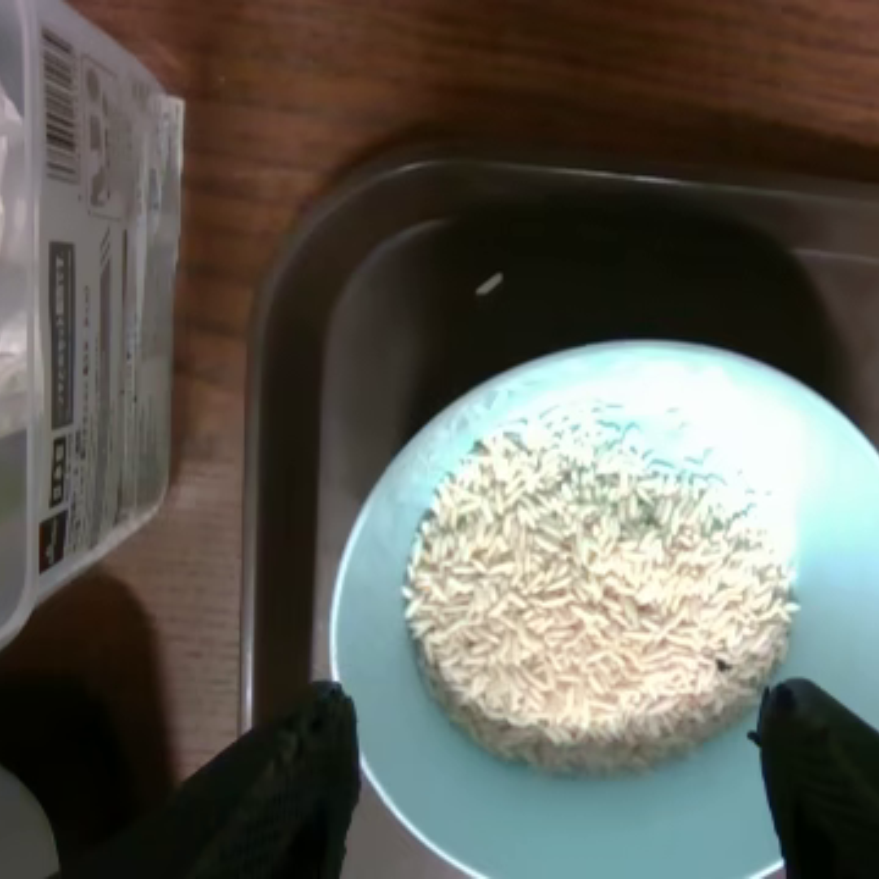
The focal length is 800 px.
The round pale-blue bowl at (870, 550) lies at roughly 17.3 cm from the camera.
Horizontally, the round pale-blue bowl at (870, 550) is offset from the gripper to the right.
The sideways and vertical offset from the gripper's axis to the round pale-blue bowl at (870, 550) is 7.0 cm to the right and 2.5 cm down.
